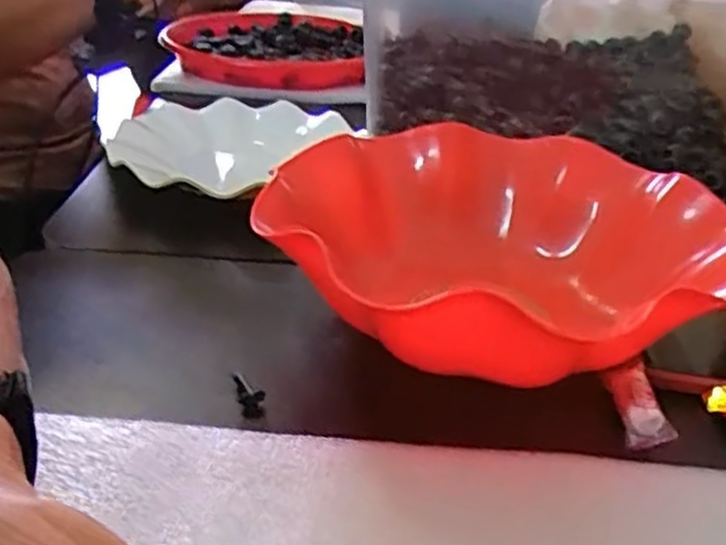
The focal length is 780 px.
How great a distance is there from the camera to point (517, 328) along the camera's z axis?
0.926 feet

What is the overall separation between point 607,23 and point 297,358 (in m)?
0.50

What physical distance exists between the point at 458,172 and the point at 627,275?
0.12 meters

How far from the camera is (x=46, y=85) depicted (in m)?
0.80

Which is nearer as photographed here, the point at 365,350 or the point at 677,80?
the point at 365,350

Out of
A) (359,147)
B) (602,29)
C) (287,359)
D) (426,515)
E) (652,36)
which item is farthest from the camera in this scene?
(602,29)

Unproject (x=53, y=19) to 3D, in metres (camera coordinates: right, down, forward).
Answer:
(-0.257, -0.210, 0.652)

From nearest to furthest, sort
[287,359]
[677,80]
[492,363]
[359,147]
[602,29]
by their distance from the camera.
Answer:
[492,363]
[287,359]
[359,147]
[677,80]
[602,29]

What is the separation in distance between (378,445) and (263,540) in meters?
0.06

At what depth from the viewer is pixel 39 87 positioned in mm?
798

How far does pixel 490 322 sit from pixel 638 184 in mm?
194

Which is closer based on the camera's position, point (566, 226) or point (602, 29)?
point (566, 226)

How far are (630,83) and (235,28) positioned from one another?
1.473 ft

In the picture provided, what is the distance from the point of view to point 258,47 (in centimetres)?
80.9

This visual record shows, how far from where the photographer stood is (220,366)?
0.35 m

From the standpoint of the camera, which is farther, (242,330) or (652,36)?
(652,36)

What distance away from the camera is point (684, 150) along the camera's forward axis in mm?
515

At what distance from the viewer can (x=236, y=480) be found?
0.916ft

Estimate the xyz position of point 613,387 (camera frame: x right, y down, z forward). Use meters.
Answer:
(0.111, 0.051, 0.346)

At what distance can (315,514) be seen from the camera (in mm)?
267

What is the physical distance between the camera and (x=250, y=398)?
1.095 feet

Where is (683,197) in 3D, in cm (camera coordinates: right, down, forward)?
(16.4, -3.8, 40.2)

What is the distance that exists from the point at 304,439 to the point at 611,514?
11.6 centimetres
